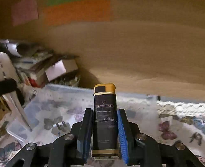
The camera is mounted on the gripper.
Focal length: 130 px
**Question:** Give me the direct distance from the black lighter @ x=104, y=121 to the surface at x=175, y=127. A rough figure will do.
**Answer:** 22 centimetres

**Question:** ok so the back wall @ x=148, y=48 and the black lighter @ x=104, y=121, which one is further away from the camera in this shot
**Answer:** the back wall

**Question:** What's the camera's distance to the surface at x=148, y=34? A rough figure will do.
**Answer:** 28 centimetres

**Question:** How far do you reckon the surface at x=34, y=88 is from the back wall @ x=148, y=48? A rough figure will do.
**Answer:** 34 centimetres

